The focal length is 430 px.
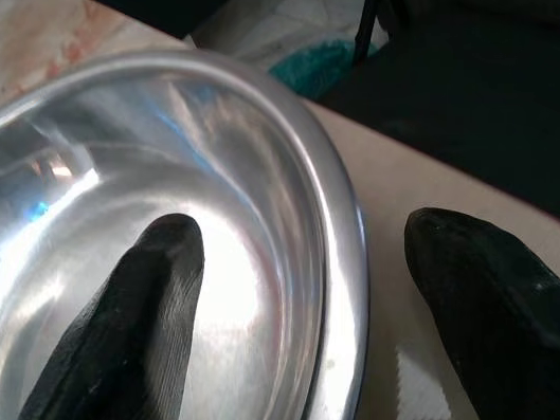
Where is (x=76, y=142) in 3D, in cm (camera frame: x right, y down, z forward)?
(-7.9, -2.6, 16.2)

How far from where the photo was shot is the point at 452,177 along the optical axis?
13.1 cm

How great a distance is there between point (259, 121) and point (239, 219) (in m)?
0.04

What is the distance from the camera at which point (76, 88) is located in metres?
0.15

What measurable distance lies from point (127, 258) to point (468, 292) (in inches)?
2.39

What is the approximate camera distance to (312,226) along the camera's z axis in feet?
0.31

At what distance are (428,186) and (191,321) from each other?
80 millimetres

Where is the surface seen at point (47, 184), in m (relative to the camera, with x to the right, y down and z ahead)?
(-0.092, -0.010, 0.165)

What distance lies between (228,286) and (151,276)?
0.197ft

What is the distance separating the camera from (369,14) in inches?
30.24

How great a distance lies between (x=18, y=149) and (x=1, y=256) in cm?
4.2

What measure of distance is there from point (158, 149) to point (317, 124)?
0.238 ft

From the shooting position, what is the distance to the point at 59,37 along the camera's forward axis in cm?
28.1

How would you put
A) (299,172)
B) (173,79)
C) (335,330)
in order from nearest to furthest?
(335,330)
(299,172)
(173,79)

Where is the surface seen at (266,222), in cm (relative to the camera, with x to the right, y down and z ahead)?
(-0.4, 0.4, 12.4)

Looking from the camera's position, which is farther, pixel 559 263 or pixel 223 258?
pixel 223 258

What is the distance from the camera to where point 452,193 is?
0.13 metres

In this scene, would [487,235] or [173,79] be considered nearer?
[487,235]

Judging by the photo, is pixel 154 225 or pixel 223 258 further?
pixel 223 258

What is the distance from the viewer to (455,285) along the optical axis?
0.08 meters

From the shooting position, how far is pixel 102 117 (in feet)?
0.51

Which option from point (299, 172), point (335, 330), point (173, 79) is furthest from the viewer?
point (173, 79)

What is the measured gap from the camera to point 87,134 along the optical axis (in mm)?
161
